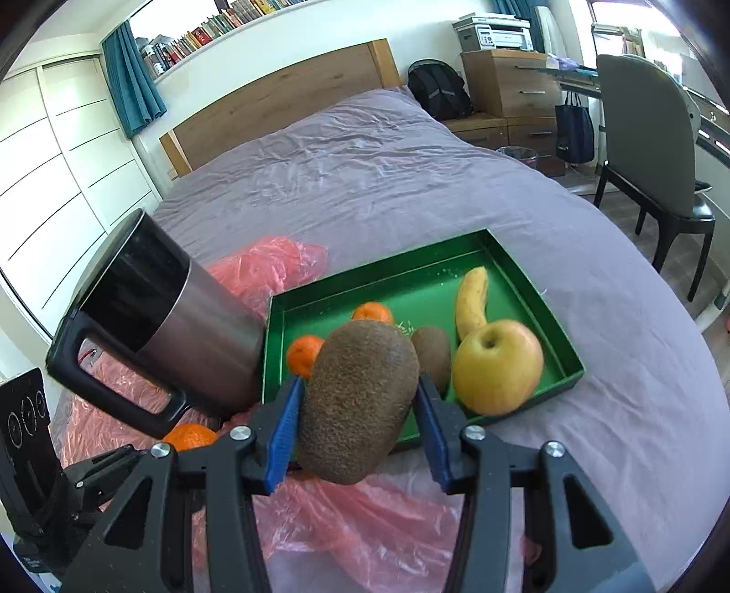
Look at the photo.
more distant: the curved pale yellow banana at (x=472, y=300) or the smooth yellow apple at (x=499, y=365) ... The curved pale yellow banana.
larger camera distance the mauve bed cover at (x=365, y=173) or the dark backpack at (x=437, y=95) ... The dark backpack.
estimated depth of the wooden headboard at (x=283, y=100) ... 128.2 cm.
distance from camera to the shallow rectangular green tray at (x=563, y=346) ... 20.6 cm.
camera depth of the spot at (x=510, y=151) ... 121.7 cm.
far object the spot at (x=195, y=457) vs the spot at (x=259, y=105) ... The spot at (x=259, y=105).
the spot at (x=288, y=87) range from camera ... 123.1 cm.
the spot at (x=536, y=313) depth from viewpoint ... 24.7 cm.
